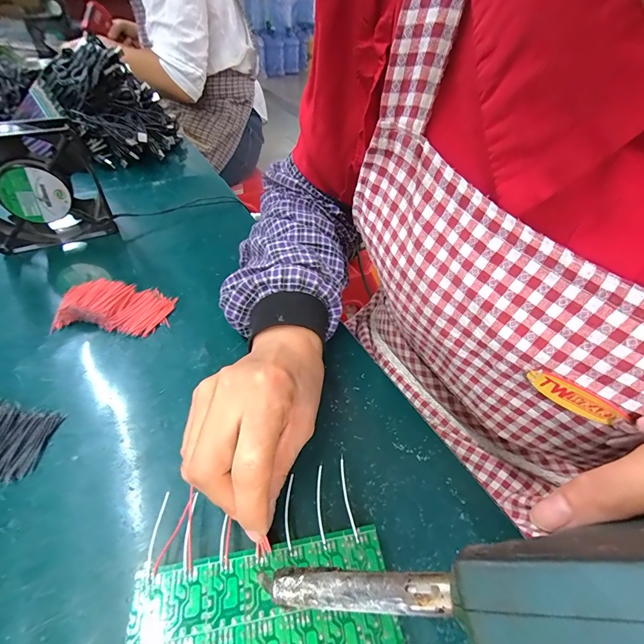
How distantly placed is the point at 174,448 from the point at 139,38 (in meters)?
1.140

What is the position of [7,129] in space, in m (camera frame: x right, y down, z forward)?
(-0.295, -0.181, 0.328)

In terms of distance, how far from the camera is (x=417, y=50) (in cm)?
17.3

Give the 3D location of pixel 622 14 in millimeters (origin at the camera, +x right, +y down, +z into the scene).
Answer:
(98, -101, 115)

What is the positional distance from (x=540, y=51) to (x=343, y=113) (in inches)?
6.09

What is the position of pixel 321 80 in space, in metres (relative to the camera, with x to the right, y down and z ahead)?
(0.000, -0.166, 0.241)

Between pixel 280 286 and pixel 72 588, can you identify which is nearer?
pixel 72 588

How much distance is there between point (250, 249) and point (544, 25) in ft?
0.819

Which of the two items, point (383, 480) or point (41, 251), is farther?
point (41, 251)

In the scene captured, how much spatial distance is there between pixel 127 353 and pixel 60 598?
0.554ft

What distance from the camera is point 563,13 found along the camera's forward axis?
122 millimetres

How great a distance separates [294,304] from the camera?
27.2 cm

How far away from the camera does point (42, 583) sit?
7.57 inches

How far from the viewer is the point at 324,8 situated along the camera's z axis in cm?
20.9

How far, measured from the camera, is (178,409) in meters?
0.268

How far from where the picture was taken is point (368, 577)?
0.452 ft

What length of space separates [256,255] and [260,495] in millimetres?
212

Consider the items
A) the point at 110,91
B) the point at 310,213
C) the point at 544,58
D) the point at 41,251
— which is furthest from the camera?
the point at 110,91

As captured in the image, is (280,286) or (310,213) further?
(310,213)

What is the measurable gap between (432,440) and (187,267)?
0.306 meters

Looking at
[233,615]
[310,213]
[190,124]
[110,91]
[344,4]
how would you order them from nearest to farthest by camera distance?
1. [233,615]
2. [344,4]
3. [310,213]
4. [110,91]
5. [190,124]

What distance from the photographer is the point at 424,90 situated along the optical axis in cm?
17.6

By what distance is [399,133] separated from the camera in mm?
190
